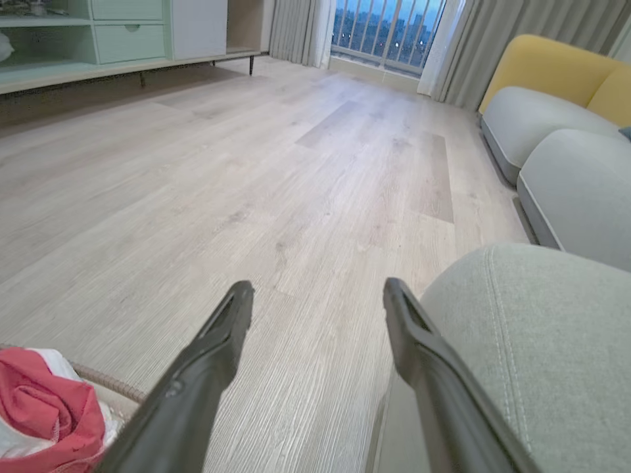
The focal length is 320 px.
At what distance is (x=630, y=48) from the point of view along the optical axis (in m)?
2.334

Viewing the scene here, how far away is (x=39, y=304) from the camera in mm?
580

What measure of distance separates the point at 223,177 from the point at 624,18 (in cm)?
346.5

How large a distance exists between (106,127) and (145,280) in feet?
2.914

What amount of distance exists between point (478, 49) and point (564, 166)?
2.437m

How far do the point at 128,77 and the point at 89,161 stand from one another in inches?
43.94

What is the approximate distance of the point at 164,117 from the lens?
144.1 centimetres

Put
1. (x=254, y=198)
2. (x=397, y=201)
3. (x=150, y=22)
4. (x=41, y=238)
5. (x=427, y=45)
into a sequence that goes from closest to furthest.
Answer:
(x=41, y=238) < (x=254, y=198) < (x=397, y=201) < (x=150, y=22) < (x=427, y=45)

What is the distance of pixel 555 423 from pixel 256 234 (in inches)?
29.70

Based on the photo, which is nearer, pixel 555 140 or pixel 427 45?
pixel 555 140

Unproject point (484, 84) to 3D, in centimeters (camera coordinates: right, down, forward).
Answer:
(156.2, -140.9, 300.5)

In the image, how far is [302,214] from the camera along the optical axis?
100.0 cm

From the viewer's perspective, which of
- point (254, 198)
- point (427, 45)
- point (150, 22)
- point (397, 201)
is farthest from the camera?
point (427, 45)

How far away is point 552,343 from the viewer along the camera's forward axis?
0.246 m

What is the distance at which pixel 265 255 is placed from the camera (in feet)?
2.667

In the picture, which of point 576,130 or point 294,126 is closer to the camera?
point 576,130

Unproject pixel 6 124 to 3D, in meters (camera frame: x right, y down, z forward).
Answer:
(-1.106, -0.402, 1.128)

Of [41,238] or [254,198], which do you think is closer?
[41,238]

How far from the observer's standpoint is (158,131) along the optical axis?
4.284 ft

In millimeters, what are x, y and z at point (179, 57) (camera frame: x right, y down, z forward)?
(-674, -887, 1601)

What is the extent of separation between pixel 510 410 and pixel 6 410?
369 mm

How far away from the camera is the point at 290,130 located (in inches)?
63.23

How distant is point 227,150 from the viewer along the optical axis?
1.279 metres
